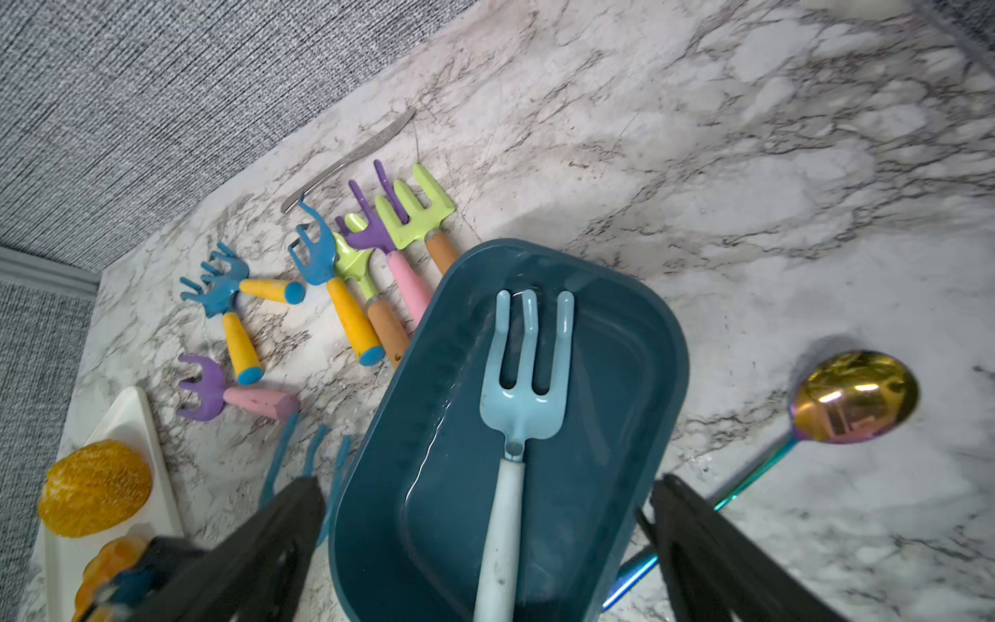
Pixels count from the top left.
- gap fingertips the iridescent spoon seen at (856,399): 20.5 centimetres
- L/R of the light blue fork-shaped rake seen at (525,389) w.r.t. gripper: Right
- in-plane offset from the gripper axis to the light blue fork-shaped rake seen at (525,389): 2.9 centimetres right, then 8.4 centimetres down
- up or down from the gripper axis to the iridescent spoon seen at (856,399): Down
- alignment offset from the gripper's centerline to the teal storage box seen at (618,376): 9.4 centimetres right, then 6.8 centimetres down
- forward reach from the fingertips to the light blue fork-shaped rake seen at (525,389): 14.6 centimetres
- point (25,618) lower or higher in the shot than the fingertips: Lower
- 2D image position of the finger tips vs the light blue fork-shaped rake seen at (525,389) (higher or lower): Lower
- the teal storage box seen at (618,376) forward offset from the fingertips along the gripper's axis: 13.9 centimetres
